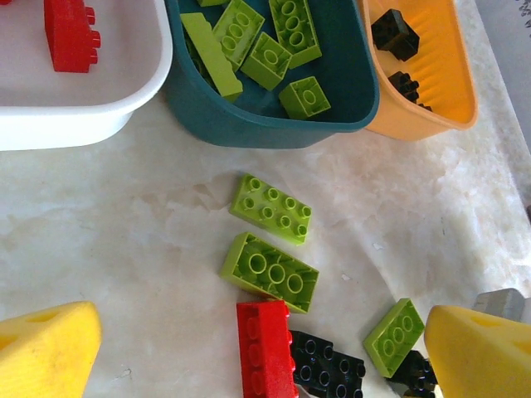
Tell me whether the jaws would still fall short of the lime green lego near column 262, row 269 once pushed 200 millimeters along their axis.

nope

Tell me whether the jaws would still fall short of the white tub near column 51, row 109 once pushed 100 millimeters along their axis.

nope

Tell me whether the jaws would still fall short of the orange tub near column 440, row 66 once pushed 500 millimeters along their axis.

nope

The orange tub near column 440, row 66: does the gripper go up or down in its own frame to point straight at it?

up

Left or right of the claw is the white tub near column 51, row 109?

left

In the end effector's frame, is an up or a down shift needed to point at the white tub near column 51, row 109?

up

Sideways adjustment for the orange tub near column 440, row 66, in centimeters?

20.8 centimeters to the right

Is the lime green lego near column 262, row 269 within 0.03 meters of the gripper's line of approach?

nope

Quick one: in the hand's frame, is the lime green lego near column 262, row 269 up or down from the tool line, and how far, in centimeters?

6.2 centimeters down

